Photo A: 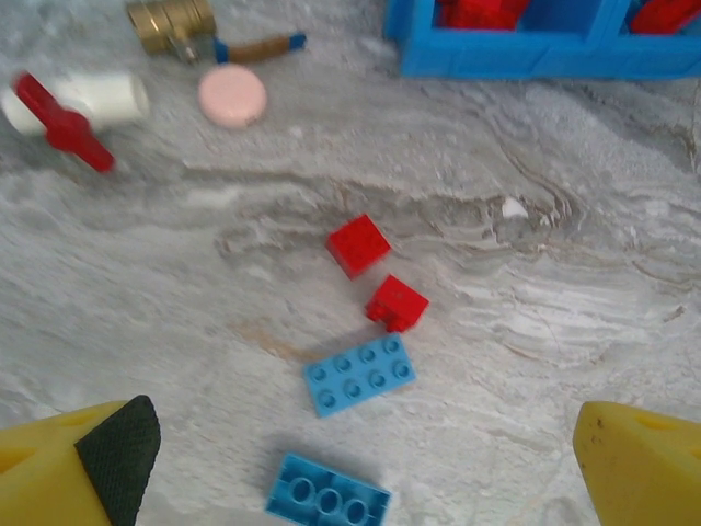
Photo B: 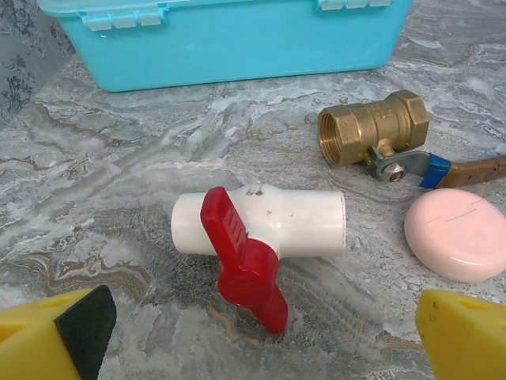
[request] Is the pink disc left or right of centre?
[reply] right
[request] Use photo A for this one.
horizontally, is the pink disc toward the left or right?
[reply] left
